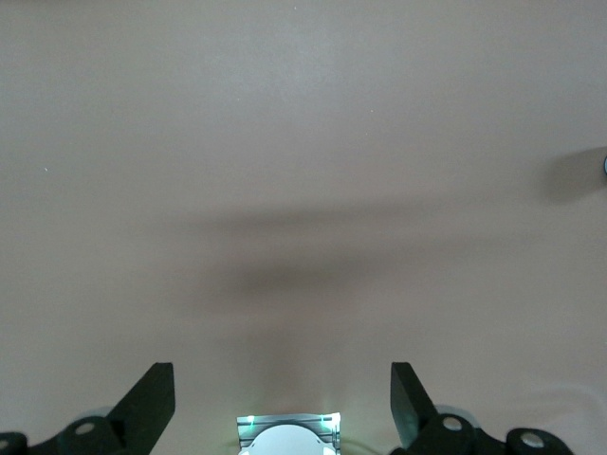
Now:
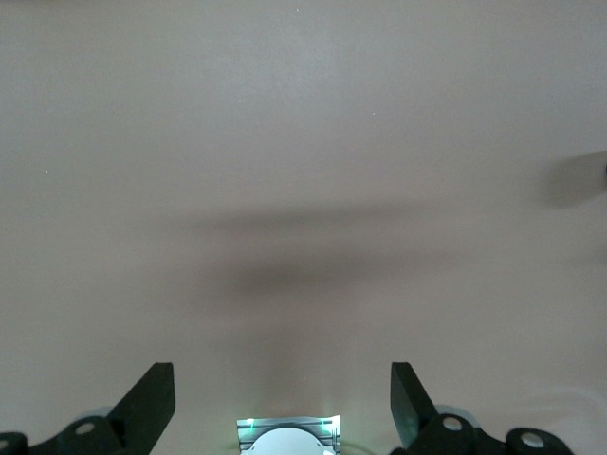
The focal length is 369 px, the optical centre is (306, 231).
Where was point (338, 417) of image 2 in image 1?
[337, 414]
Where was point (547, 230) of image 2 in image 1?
[546, 227]
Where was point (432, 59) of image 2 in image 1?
[431, 56]
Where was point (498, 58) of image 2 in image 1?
[496, 54]
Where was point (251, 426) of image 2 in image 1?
[251, 423]
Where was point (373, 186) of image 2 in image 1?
[371, 183]
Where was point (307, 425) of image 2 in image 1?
[307, 422]
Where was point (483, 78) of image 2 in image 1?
[481, 74]
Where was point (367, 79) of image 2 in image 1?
[365, 76]
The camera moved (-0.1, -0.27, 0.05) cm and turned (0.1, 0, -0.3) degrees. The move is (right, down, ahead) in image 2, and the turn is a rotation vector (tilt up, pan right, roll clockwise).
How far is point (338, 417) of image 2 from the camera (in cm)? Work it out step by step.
Same point in image 1: (337, 414)
Lens distortion: small
Corrected for the turn = (337, 414) rotated by (-0.1, 0, 0.3) degrees = (336, 415)
Disparity in x = 336 - 338 = -2 px, too small to triangulate
Depth by eye ≈ 70.0 cm
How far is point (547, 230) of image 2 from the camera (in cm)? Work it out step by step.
Same point in image 1: (546, 227)
Lens distortion: small
Corrected for the turn = (546, 227) rotated by (-0.1, 0, 0.3) degrees = (546, 229)
Disparity in x = 546 - 547 = -1 px, too small to triangulate
Depth by eye ≈ 60.3 cm
